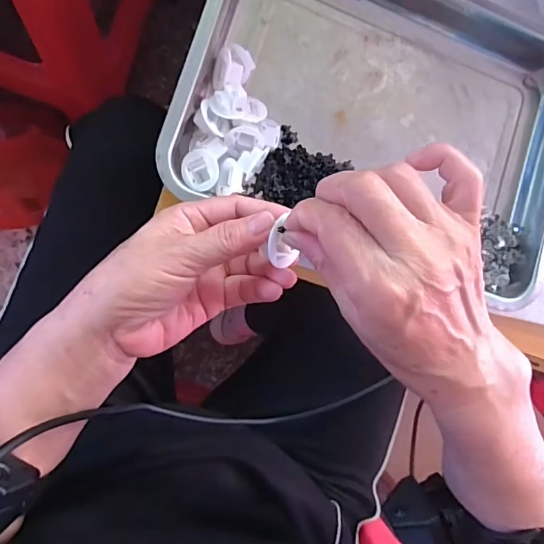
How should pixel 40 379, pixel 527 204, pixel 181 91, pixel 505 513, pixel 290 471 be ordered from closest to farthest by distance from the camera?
pixel 40 379
pixel 505 513
pixel 181 91
pixel 290 471
pixel 527 204

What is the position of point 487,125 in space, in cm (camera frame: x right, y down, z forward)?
(21.9, -15.2, 47.0)

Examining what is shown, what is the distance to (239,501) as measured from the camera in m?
0.34

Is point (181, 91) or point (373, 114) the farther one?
point (373, 114)

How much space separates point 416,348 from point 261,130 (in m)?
0.24

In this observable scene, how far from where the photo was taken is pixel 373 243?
0.736ft

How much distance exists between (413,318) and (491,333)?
0.224 ft

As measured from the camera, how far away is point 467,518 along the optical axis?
1.030 feet

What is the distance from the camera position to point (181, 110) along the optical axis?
14.03 inches

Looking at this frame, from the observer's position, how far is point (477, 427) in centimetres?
26.7

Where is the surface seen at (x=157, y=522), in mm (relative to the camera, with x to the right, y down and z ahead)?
(-72, 155, 288)

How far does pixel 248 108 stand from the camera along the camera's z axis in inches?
15.31

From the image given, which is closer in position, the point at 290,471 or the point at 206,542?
the point at 206,542

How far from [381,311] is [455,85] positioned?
34.3cm

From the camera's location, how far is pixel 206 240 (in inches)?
10.32

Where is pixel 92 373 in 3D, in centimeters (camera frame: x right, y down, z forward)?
(-10.5, 5.8, 26.6)

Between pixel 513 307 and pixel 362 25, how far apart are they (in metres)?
0.30

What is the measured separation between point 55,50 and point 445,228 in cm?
62.0

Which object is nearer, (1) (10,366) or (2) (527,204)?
(1) (10,366)

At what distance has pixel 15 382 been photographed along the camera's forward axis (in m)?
0.25

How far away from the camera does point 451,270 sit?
0.23 metres

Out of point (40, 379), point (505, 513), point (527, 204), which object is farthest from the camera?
point (527, 204)

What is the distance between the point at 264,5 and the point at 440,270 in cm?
32.4
